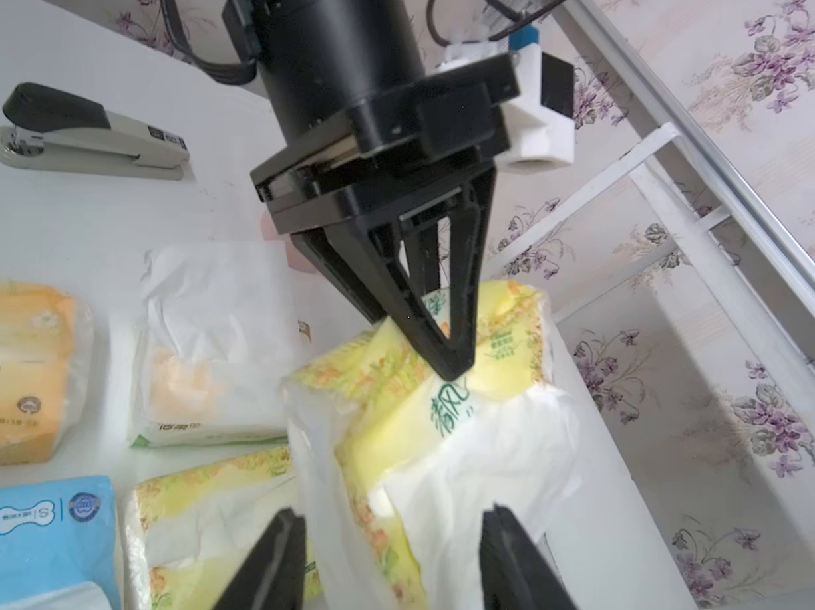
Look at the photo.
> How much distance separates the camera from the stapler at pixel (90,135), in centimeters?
about 38 cm
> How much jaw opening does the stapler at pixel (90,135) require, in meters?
about 0.06 m
